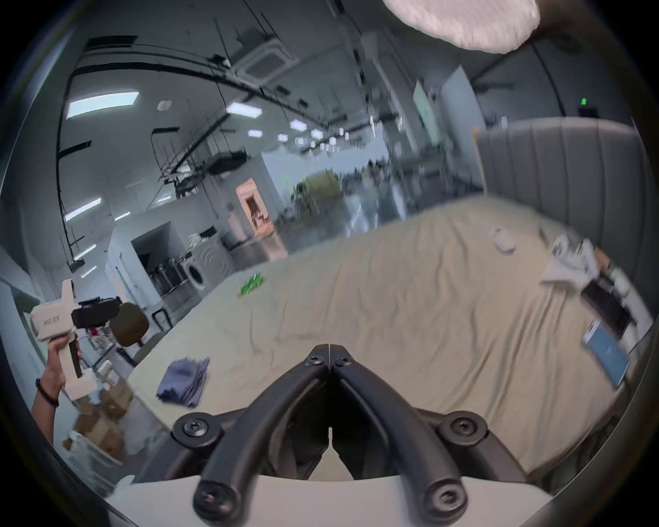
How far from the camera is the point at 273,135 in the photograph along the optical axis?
6376mm

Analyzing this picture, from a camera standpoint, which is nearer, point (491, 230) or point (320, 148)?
point (491, 230)

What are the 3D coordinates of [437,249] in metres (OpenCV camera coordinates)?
(0.370, -0.048, 0.603)

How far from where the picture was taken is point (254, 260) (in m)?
4.21

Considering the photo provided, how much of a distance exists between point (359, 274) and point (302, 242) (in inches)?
127.69

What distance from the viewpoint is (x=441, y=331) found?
1.111 feet

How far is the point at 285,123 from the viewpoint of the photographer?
20.426 feet

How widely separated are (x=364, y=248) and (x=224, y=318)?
2.342 ft

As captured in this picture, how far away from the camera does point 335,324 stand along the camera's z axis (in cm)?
49.5

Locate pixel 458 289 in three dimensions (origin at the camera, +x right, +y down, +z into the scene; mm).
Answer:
(317, 63, 413)

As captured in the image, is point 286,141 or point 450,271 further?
point 286,141

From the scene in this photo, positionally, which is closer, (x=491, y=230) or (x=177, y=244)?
(x=491, y=230)

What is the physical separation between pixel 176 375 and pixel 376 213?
357.2cm

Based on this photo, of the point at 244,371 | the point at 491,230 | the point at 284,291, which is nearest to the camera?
the point at 244,371

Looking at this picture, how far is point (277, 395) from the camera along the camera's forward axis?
63 mm

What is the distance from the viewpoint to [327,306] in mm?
582

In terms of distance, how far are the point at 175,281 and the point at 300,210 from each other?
5.32 m

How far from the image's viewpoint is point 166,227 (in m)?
5.53

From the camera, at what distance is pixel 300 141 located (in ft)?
21.48

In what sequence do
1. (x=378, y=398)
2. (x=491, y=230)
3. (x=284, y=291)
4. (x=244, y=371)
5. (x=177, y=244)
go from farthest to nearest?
(x=177, y=244) > (x=284, y=291) > (x=491, y=230) > (x=244, y=371) > (x=378, y=398)

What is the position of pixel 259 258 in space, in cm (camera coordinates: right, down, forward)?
(-157.7, -12.4, 420.2)

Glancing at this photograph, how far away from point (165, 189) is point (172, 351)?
794.8 centimetres

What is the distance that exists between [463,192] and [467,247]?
2.91 meters
